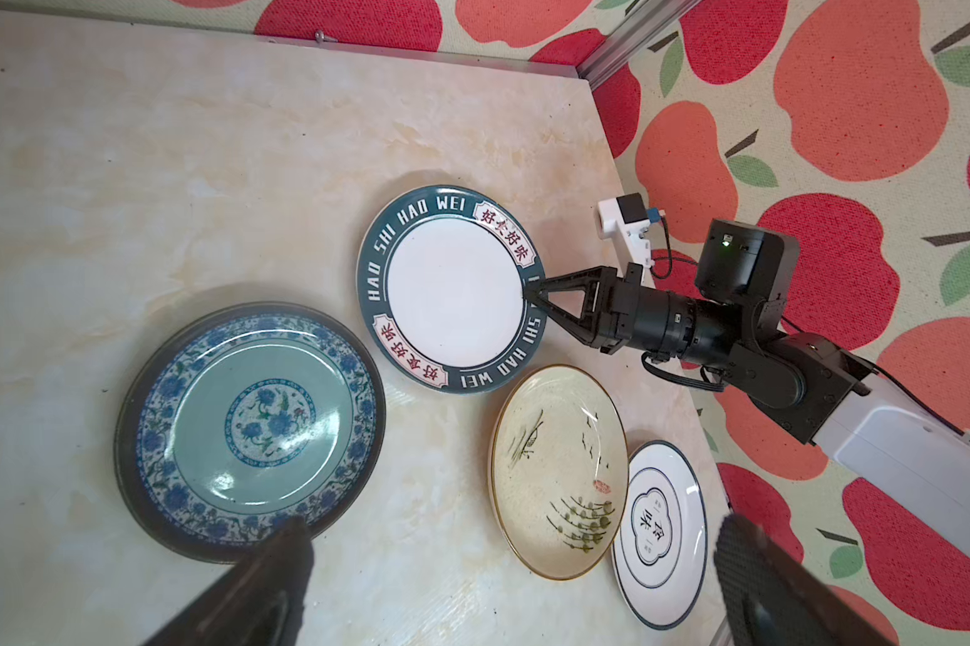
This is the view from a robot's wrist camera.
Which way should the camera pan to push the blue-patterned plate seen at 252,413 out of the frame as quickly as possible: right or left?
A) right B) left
A) right
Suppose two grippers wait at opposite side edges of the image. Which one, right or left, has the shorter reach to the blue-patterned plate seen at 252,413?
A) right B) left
B) left
